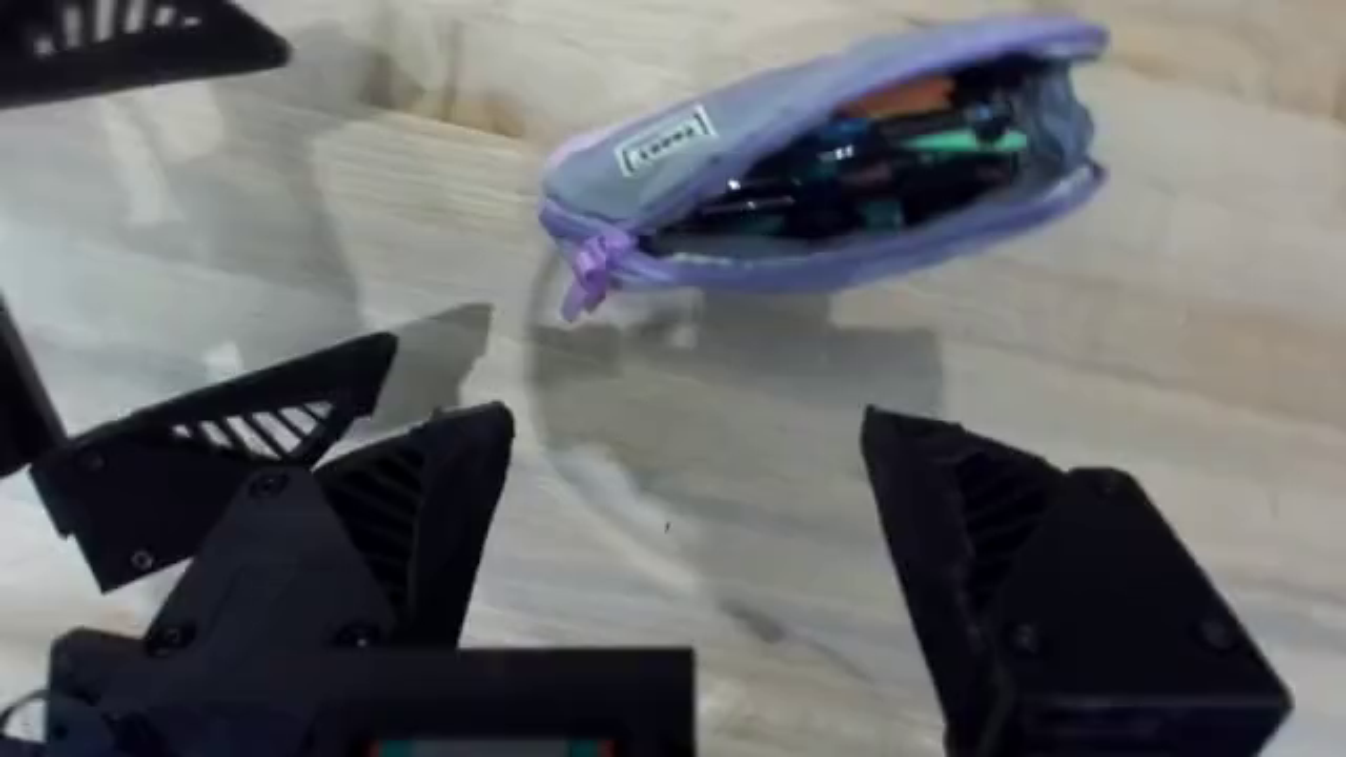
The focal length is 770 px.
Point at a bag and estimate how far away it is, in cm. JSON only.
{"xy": [844, 156], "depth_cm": 32.1}
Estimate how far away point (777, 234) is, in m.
0.307
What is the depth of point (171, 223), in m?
0.363
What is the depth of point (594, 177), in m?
0.302
